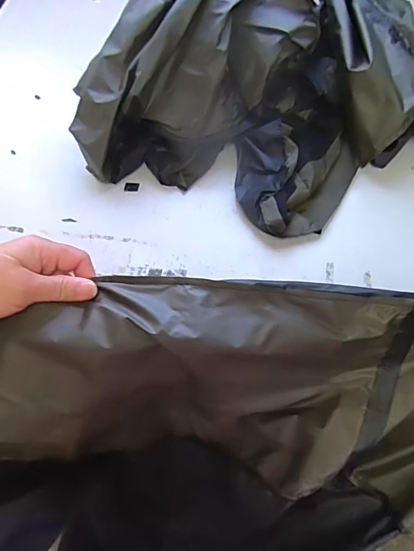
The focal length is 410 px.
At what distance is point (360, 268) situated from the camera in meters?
0.491

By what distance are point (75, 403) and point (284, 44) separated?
476mm

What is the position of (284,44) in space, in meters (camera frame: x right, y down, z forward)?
(0.097, -0.290, 0.513)

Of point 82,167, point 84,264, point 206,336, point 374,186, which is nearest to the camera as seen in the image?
point 206,336

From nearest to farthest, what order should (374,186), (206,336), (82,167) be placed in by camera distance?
(206,336), (374,186), (82,167)

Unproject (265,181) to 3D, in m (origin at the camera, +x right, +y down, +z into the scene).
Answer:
(0.076, -0.121, 0.528)

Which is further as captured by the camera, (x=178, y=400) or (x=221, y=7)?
(x=221, y=7)

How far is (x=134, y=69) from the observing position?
1.656 feet

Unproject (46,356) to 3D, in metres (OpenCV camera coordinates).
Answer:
(-0.128, 0.065, 0.336)

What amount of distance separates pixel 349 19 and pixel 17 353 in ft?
1.805

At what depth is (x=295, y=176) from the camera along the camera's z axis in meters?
0.529

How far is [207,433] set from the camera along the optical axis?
16.63 inches

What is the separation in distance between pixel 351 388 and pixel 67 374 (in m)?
0.257

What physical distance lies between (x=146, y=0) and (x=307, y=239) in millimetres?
355

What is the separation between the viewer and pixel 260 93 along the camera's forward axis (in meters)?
0.526

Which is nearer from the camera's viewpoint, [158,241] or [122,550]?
[122,550]

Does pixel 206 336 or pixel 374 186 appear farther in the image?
pixel 374 186

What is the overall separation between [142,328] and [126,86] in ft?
1.083

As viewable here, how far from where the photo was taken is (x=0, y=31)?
2.429ft

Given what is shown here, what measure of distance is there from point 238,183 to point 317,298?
0.254m

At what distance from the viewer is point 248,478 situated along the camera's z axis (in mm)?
407

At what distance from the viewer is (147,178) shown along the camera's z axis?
0.573 m

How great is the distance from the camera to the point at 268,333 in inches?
13.07
